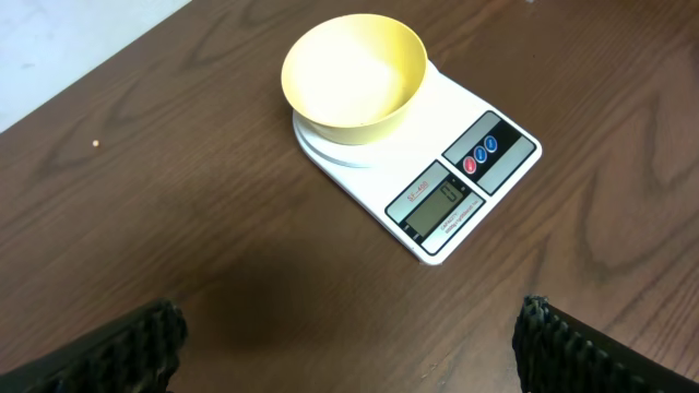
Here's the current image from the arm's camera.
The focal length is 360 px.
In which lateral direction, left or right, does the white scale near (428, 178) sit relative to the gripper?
Right
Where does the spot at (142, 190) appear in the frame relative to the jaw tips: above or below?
Above
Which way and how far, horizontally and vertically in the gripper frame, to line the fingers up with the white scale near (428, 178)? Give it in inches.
Right 2.6 inches, down 1.9 inches
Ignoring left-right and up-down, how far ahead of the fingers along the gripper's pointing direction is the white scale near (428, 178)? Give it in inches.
8.2 inches
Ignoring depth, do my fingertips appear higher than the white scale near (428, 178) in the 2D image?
No
